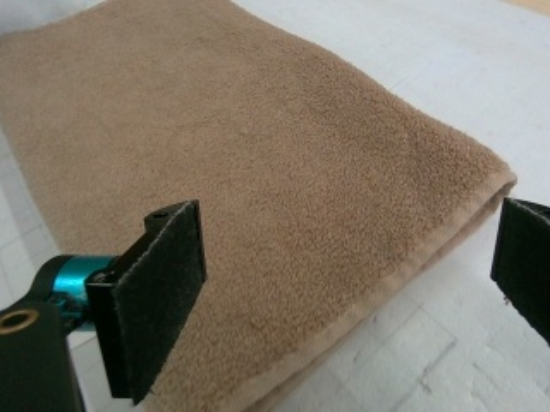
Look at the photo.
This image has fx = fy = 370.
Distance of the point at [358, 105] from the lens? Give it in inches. 7.7 inches
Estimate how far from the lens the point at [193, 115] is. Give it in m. 0.233 meters
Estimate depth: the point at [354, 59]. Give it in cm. 27.7 centimeters
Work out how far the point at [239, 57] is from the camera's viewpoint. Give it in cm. 25.6 centimeters
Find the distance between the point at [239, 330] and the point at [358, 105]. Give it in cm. 12.8 centimeters
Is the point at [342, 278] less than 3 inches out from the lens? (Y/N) N
